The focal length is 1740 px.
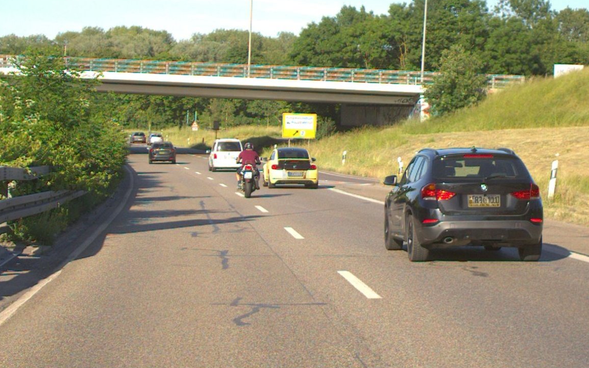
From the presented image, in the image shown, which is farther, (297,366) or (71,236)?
(71,236)

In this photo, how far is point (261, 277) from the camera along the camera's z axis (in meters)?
20.3

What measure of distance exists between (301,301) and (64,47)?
60.3 feet

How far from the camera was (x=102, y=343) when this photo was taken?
13439 mm

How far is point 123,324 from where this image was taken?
14781 millimetres

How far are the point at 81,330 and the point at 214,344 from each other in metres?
1.40

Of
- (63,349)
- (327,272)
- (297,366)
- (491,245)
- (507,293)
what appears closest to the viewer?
(297,366)

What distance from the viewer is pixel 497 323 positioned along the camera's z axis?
1514cm

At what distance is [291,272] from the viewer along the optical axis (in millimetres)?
20819

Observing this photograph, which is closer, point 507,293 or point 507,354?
point 507,354

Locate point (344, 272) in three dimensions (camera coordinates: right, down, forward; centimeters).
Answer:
(61, 107, 2116)

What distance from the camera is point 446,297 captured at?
1769 centimetres

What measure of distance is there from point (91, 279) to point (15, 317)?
169 inches

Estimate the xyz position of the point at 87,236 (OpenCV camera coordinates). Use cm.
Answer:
(-344, 87, 2888)

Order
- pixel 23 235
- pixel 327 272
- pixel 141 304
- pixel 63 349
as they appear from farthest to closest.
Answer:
pixel 23 235
pixel 327 272
pixel 141 304
pixel 63 349

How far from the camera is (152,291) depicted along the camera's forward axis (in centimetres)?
1812

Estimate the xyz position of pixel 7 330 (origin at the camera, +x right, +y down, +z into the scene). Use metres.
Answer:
(-2.37, 1.20, 14.32)

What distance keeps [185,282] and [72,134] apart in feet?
49.7

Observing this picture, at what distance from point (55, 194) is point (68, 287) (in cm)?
826

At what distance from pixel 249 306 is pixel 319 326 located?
6.12 feet

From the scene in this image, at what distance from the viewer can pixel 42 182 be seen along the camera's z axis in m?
26.8

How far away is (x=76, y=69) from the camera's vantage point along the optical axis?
34.9 m

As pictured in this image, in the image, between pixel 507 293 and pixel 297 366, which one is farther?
pixel 507 293
